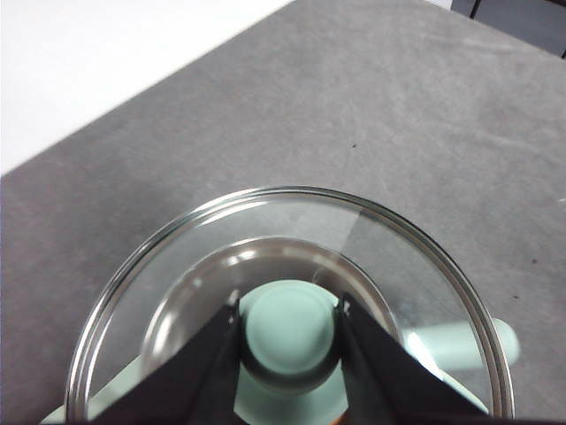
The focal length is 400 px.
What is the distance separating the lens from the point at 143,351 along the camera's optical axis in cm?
15.5

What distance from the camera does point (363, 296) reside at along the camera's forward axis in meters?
0.172

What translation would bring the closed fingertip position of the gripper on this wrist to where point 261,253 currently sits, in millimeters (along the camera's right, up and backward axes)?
(-14, 11, -55)

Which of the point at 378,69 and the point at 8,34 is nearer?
the point at 8,34

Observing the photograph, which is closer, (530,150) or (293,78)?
(530,150)

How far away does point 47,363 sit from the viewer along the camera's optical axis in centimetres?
36.4

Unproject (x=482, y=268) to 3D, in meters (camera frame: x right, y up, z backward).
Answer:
(0.206, -0.060, -0.431)

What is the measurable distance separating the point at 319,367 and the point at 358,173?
1.353 feet

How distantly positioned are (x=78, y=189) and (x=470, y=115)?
20.30 inches

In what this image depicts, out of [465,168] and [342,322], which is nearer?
[342,322]

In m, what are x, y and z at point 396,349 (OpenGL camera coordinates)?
(0.023, -0.030, -0.088)

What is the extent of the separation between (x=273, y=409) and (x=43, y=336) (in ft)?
1.146

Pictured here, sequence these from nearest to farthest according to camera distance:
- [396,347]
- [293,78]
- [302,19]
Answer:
1. [396,347]
2. [293,78]
3. [302,19]

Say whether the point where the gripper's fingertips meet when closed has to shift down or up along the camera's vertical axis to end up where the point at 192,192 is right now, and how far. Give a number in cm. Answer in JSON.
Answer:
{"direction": "up", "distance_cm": 5.4}

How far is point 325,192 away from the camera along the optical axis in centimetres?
18.5

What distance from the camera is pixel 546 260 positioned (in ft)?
1.435

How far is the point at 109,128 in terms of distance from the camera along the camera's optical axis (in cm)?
52.3

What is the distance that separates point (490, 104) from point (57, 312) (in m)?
0.596

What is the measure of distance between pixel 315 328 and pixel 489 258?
15.45 inches

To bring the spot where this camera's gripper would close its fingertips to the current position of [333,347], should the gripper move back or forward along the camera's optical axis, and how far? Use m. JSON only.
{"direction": "back", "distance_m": 0.018}

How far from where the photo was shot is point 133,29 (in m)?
0.503

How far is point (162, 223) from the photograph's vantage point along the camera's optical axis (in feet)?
1.470

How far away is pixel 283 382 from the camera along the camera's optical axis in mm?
102

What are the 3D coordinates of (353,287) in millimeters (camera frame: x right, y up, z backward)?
(27, -32, -173)

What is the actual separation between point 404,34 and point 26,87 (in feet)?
1.800

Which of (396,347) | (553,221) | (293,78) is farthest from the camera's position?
(293,78)

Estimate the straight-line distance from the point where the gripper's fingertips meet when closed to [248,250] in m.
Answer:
0.060
